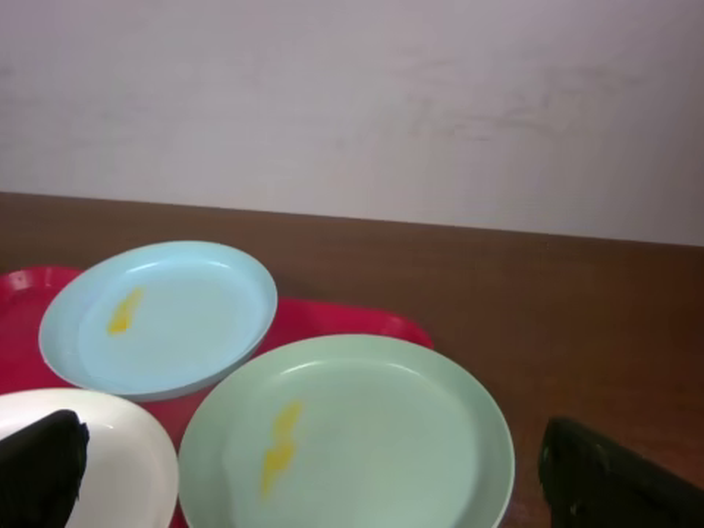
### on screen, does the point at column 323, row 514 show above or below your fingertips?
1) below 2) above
1)

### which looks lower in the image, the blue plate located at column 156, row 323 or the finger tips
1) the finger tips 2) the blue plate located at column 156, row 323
1)

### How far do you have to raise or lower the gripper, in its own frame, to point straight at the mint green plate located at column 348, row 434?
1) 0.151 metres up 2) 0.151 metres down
2)

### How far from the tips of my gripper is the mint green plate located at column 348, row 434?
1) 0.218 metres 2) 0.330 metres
1)

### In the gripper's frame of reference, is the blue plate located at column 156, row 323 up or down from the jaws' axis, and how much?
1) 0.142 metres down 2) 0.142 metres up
1)

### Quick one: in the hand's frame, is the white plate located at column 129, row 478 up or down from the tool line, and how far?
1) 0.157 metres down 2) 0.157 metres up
1)

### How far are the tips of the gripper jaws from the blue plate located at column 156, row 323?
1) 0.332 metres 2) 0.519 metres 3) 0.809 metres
1)

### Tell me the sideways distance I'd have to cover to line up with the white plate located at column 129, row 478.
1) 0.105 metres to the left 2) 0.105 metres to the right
1)

